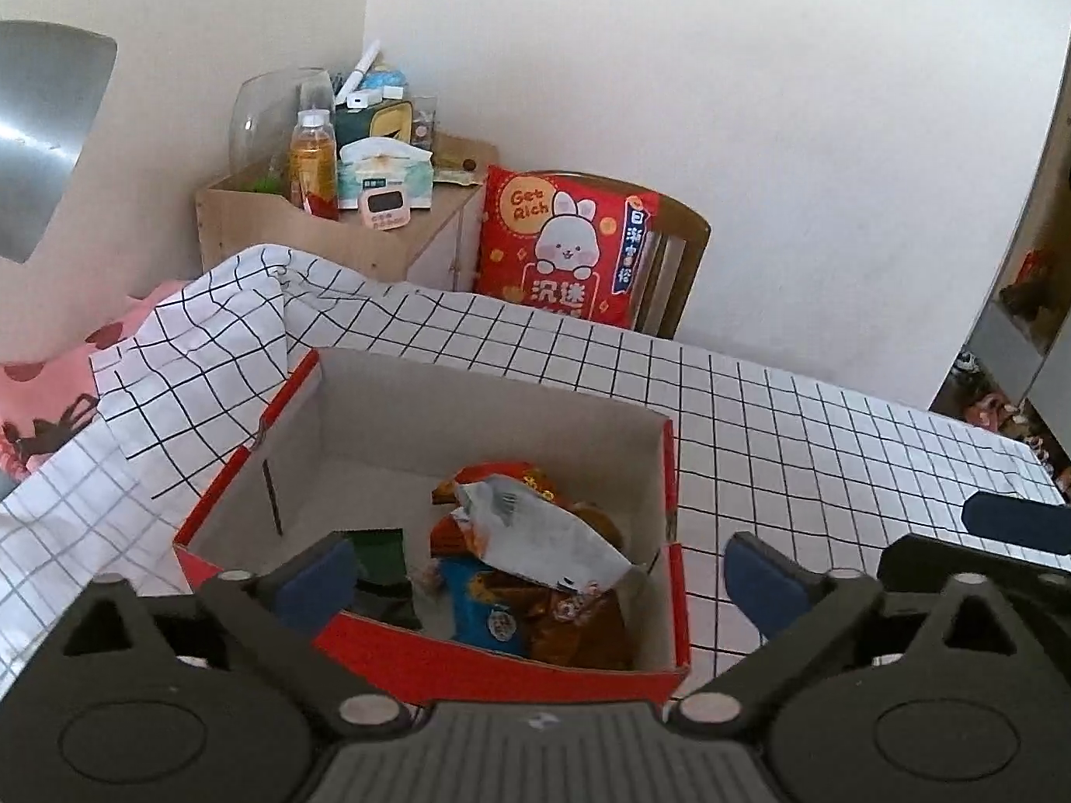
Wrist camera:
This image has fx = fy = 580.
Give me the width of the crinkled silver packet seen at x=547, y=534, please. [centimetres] It measures about 5.0 cm.
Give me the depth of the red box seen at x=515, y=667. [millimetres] It's about 258 mm away.
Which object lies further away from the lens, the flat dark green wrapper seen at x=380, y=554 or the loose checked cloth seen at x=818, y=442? That would be the loose checked cloth.
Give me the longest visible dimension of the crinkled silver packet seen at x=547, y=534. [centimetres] around 10.7 cm
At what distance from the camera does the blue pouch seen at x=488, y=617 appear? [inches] That's 13.9 in.
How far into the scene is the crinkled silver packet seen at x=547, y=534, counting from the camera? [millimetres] Estimated at 345 mm.
